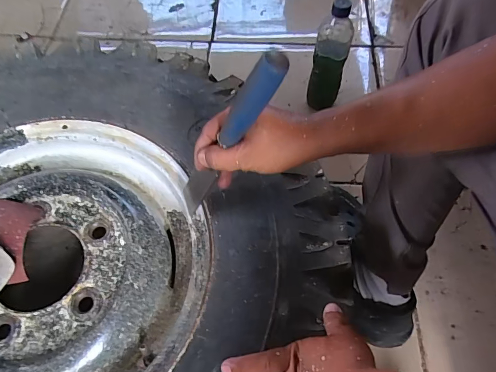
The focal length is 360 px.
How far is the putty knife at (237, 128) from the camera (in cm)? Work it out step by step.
Edge pixels: (283, 52), (186, 200)
Real size across the view ≈ 17.9 cm
Apparent size = √((283 − 186)² + (200 − 52)²) = 177 px
Depth = focal length × real size / apparent size = 360 × 17.9 / 177 = 36.4 cm
